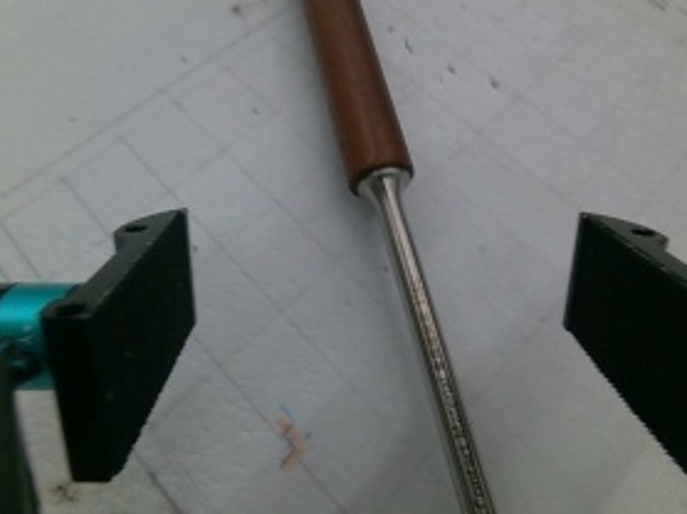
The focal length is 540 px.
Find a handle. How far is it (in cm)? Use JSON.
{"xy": [369, 137], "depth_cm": 13.8}
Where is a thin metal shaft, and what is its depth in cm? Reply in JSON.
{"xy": [381, 186], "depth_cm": 13.5}
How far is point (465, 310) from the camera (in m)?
0.138
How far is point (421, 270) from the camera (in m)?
0.126
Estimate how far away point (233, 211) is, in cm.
14.9
